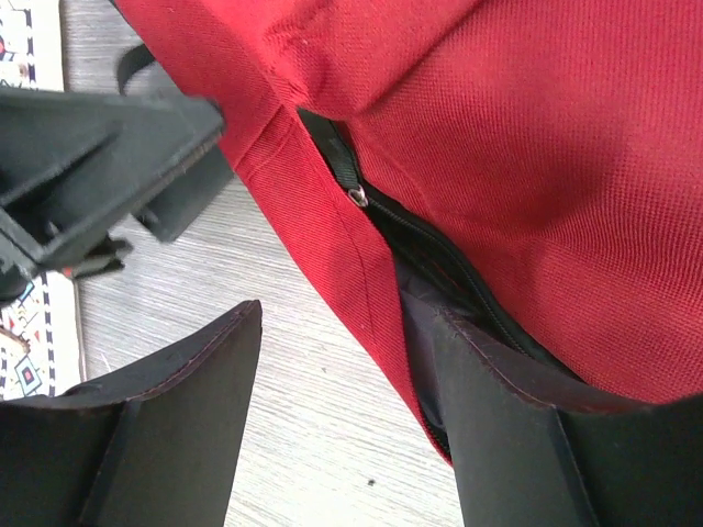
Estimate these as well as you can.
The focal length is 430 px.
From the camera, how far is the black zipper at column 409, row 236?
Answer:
183 mm
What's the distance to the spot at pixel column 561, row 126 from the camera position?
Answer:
128 mm
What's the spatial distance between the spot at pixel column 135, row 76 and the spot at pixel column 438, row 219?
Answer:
225 mm
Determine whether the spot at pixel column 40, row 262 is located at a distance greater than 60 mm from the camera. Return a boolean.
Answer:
true
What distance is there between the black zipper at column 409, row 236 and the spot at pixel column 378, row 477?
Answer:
160 mm
